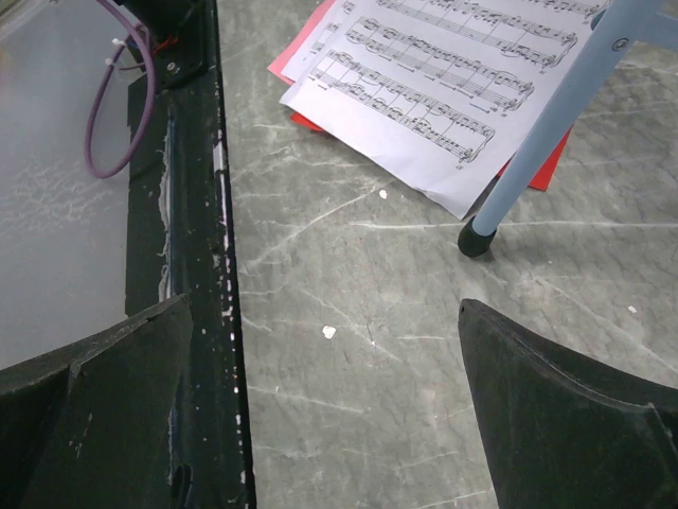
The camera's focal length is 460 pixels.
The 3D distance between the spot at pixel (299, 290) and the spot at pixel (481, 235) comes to 14.0 cm.
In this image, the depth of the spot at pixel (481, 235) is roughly 26.9 cm.
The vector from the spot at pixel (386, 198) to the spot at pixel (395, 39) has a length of 14.1 cm.
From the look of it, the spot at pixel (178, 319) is 13.9 cm from the camera.
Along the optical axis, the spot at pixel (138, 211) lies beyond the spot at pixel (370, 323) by 14.5 cm.
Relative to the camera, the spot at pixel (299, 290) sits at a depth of 34.3 cm.
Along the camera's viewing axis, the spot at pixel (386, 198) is 33.6 cm out.
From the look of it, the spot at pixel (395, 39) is 37.5 cm from the camera.
